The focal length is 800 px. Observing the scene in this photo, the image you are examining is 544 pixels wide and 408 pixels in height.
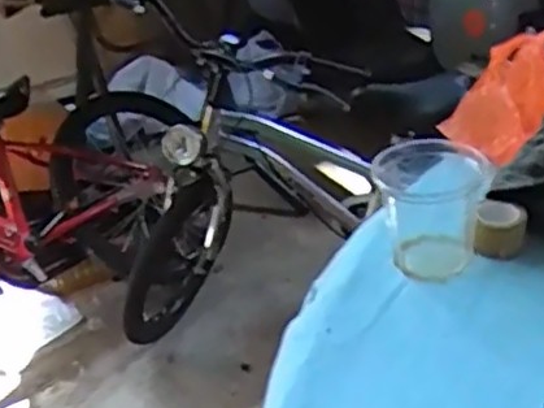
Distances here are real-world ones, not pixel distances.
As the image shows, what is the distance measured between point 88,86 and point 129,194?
55.0cm

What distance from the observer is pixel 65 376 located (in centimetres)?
181.1

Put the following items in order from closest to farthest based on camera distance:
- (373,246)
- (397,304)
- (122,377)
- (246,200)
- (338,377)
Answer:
(338,377) < (397,304) < (373,246) < (122,377) < (246,200)

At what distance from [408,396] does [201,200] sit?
1.257 m

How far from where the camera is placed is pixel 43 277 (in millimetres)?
1888

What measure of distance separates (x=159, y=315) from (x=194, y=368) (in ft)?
0.491

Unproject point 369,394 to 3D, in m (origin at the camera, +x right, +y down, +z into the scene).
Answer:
(0.054, 0.105, 0.444)

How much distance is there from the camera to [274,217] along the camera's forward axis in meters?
2.292

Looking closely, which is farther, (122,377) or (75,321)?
(75,321)

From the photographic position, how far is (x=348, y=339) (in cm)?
49.0

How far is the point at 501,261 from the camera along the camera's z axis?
0.538 m

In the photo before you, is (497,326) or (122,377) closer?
(497,326)

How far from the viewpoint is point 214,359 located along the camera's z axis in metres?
1.825

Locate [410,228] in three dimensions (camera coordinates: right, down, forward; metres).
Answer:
(0.097, 0.017, 0.562)

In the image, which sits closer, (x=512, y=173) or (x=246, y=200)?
(x=512, y=173)

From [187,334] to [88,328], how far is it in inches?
10.53

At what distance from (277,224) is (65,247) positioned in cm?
61.7

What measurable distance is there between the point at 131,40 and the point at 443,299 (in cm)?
195.4

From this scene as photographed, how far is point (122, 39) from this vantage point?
7.456 ft

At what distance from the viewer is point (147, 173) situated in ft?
6.797

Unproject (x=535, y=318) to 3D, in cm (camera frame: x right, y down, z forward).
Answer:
(15.9, 7.0, 48.6)

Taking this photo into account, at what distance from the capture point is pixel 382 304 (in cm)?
51.5

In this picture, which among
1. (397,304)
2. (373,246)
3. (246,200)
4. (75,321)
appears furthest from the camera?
(246,200)
